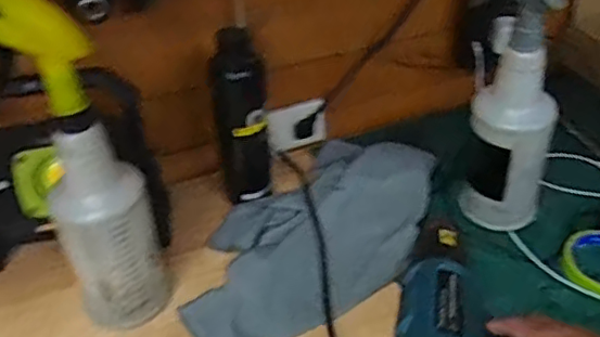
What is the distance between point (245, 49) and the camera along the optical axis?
0.644m

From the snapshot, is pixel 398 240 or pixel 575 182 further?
pixel 575 182

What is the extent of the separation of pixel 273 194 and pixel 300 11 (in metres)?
0.267

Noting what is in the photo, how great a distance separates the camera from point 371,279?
67.2 cm

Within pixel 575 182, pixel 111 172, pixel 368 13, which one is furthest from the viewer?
pixel 368 13

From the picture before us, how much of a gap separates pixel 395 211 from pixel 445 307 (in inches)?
6.91

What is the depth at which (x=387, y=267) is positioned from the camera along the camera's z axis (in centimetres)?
67.2

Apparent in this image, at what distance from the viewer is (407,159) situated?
2.539 feet

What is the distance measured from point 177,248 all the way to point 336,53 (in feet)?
1.112

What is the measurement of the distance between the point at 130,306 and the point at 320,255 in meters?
0.208

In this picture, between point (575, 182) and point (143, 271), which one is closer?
point (143, 271)

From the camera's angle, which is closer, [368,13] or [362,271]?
[362,271]

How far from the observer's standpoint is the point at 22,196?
66.3 cm

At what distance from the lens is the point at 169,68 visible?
2.374ft

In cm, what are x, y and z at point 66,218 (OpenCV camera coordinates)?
(-19.9, 4.2, 54.3)

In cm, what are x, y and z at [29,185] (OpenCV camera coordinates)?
(-28.0, 1.8, 65.9)

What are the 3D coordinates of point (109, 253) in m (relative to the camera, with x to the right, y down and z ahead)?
(-0.171, 0.075, 0.569)

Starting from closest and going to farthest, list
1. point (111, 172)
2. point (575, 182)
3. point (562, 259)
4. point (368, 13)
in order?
point (111, 172), point (562, 259), point (575, 182), point (368, 13)

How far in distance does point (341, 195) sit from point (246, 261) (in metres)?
0.136

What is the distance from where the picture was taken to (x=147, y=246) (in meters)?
0.591

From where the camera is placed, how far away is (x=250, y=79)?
663 mm

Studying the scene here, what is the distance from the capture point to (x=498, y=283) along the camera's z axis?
0.665 meters
